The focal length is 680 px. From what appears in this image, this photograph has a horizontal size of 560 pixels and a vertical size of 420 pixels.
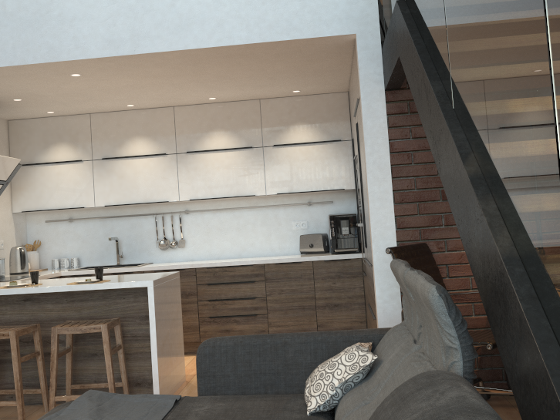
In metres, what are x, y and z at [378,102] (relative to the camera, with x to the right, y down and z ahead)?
(0.65, -0.71, 4.50)

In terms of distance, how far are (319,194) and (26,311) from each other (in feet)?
10.3

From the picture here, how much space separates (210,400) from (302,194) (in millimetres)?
4014

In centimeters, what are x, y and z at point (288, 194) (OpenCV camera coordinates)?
(8, -15, 676)

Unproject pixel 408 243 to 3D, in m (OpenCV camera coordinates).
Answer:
(0.83, 0.22, 4.48)

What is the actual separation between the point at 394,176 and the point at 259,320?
96.1 inches

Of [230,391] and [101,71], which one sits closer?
[230,391]

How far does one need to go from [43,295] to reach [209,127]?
98.9 inches

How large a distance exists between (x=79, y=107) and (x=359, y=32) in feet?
10.2

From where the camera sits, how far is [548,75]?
1.37 metres

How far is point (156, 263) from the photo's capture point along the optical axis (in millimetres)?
6809

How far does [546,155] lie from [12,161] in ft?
18.1

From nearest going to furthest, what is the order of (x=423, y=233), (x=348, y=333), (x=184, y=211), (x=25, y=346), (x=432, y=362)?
(x=432, y=362)
(x=348, y=333)
(x=423, y=233)
(x=25, y=346)
(x=184, y=211)

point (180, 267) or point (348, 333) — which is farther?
point (180, 267)

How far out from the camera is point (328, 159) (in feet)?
21.6

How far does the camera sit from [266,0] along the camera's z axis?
15.0 feet

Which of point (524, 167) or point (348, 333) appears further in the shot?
point (348, 333)

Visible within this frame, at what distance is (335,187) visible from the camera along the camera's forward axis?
6.59 m

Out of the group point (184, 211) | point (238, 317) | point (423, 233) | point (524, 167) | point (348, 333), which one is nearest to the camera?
point (524, 167)

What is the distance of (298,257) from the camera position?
6.40 metres

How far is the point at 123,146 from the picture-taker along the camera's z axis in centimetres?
675

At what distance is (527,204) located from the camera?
158 cm

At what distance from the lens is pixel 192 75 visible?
5424mm
